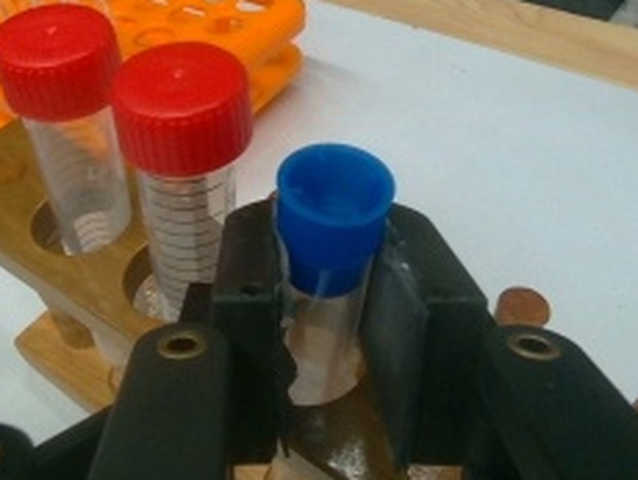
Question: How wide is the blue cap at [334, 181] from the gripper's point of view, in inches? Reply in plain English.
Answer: Best guess: 0.5 inches.

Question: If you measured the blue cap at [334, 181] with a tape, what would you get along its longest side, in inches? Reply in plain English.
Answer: close to 0.7 inches

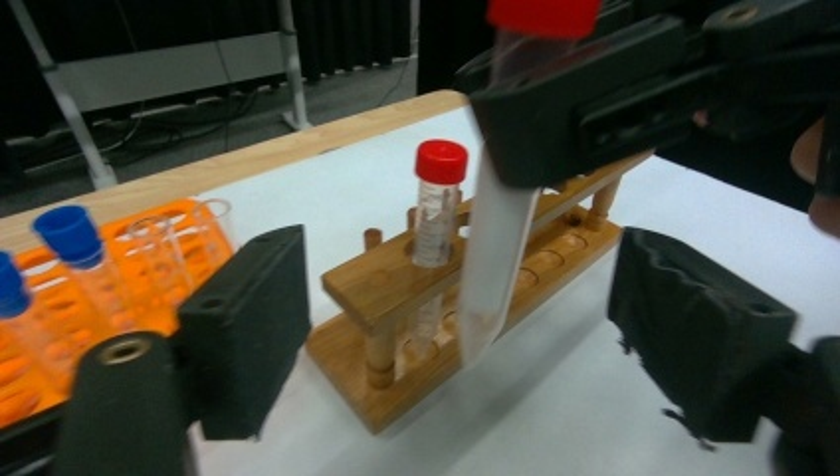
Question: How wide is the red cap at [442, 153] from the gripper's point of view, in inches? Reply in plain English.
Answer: Best guess: 0.8 inches.

